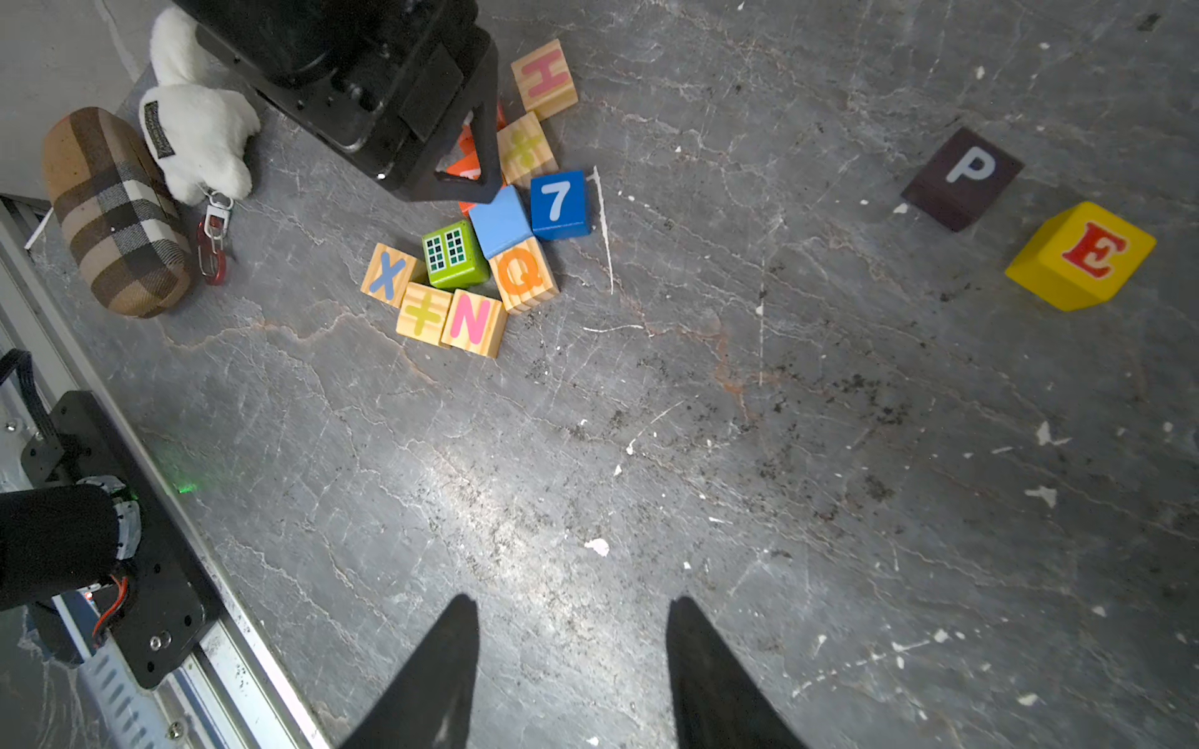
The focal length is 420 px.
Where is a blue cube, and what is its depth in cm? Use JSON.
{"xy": [559, 191], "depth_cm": 22.5}
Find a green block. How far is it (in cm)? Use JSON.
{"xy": [456, 261], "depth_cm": 23.2}
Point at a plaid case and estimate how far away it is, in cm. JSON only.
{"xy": [114, 206], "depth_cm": 27.5}
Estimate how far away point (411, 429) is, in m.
0.25
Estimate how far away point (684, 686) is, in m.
0.08
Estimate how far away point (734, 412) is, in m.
0.21
